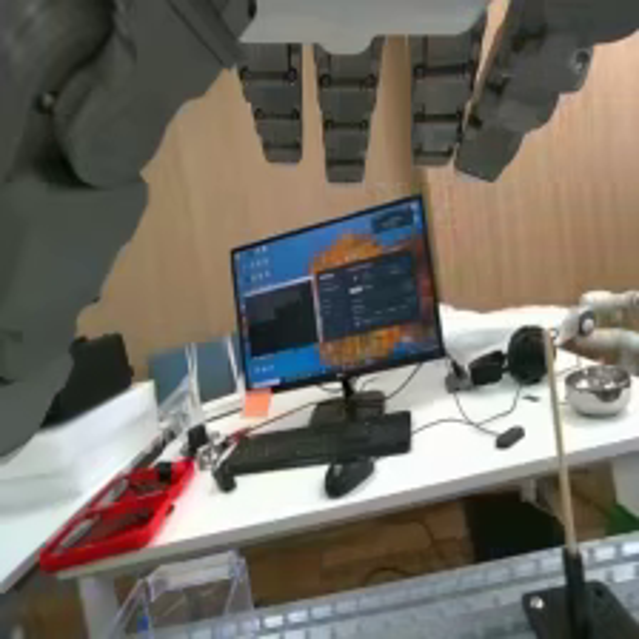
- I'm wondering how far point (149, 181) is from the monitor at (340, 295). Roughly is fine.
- 8 ft
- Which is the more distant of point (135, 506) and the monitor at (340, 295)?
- The monitor at (340, 295)
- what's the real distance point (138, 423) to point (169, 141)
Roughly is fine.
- 7 ft
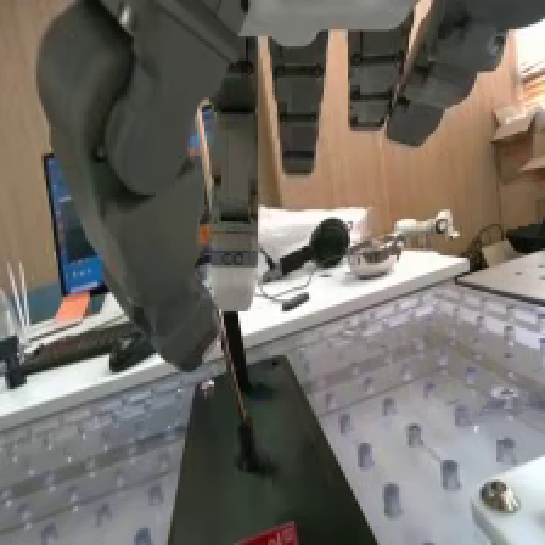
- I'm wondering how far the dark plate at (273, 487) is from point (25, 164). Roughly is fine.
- 10 ft
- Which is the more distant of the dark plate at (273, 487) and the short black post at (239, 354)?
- The short black post
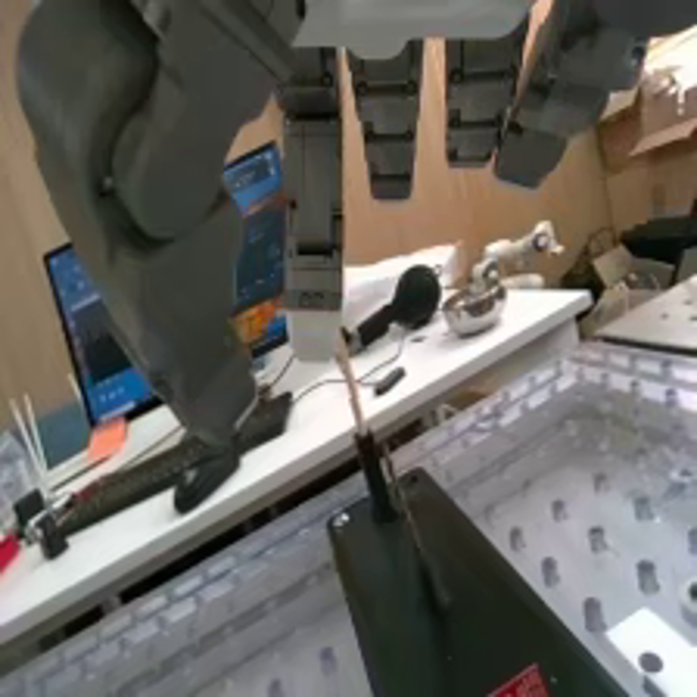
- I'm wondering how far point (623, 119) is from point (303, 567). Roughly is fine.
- 11 ft
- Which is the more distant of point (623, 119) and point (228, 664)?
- Point (623, 119)
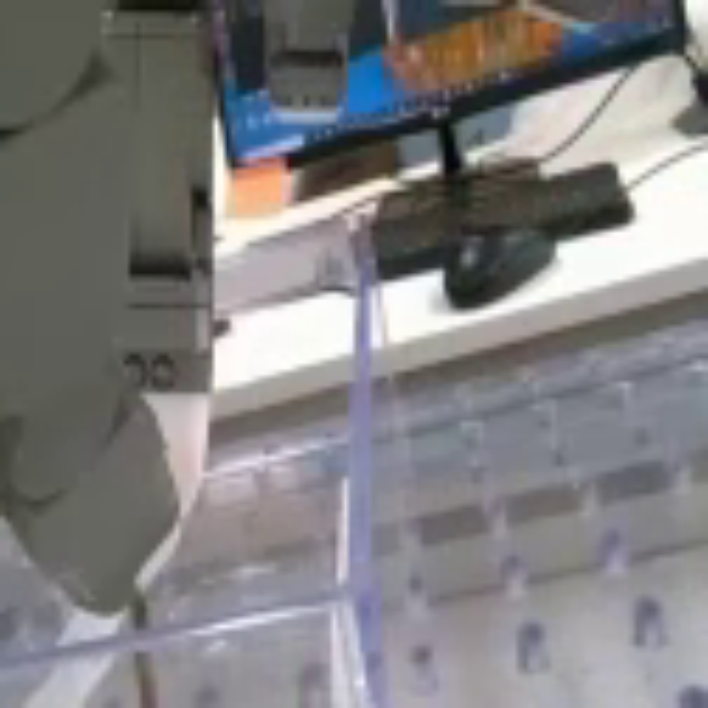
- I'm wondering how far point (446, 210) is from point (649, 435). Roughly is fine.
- 2 ft
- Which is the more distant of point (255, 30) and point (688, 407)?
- Point (255, 30)
